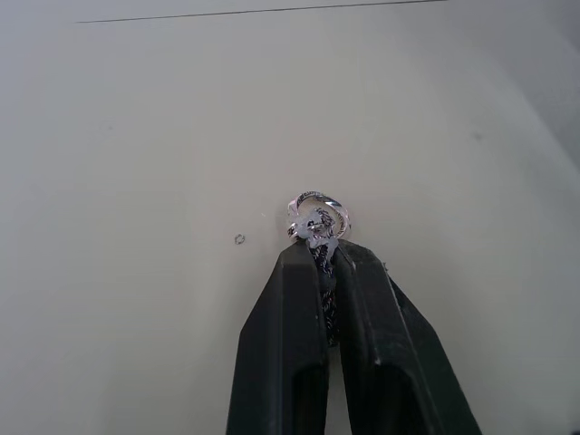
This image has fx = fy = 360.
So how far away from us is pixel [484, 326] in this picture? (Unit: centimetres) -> 9.7 centimetres
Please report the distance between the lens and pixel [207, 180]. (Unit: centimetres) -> 12.5 centimetres
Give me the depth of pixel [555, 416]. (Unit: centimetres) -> 8.6 centimetres
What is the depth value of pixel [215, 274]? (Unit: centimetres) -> 10.6 centimetres
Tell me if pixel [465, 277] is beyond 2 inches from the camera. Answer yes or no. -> yes
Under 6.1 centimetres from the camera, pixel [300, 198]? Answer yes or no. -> no
